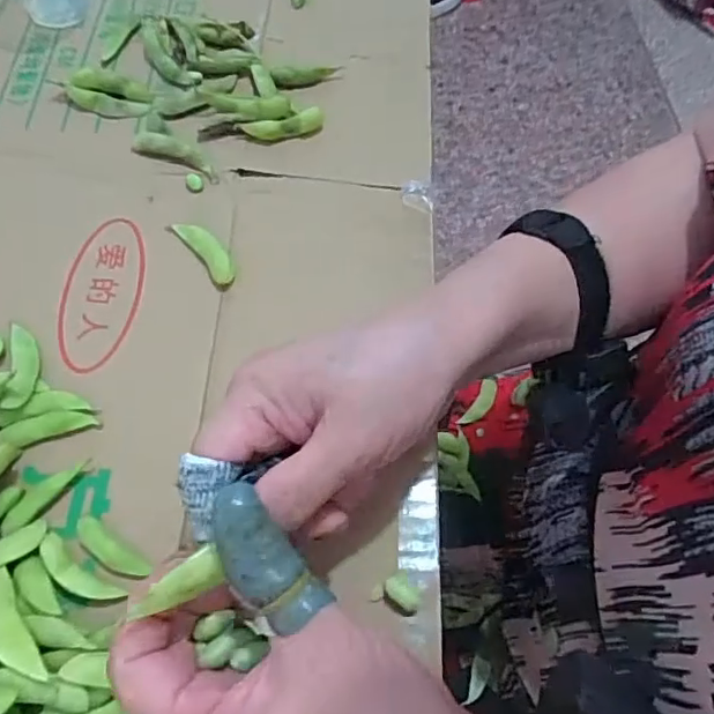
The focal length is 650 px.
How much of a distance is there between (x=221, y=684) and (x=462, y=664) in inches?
13.78

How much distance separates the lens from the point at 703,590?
26.5 cm

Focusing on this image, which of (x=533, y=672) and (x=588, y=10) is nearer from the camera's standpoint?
(x=533, y=672)

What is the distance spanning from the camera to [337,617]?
21.1 cm

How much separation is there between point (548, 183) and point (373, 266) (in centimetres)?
105.4

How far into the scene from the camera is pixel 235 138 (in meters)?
0.400

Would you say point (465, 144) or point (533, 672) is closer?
point (533, 672)

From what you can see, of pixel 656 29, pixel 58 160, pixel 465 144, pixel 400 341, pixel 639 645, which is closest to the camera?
pixel 400 341

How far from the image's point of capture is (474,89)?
4.671ft

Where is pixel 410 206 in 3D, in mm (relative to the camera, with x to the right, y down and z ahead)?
(33, -91, 397)

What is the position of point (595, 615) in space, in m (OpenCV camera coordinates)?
(0.135, 0.146, 0.370)

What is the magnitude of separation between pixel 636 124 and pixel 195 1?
1.184 m

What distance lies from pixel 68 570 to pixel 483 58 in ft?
4.803

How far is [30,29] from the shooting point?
43.8cm

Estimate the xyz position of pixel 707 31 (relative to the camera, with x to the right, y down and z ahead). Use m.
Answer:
(0.807, -0.748, 1.507)

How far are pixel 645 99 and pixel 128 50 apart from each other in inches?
51.02

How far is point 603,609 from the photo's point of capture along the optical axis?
0.354 metres

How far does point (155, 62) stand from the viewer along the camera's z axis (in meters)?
0.421

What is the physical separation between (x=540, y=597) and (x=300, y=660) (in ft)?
0.875

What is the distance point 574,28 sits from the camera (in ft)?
4.940

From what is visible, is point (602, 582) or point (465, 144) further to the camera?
point (465, 144)

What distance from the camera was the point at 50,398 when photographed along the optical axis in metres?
0.321

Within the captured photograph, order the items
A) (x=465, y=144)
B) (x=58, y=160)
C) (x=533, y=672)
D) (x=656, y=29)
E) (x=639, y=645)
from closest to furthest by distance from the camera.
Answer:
1. (x=639, y=645)
2. (x=58, y=160)
3. (x=533, y=672)
4. (x=465, y=144)
5. (x=656, y=29)
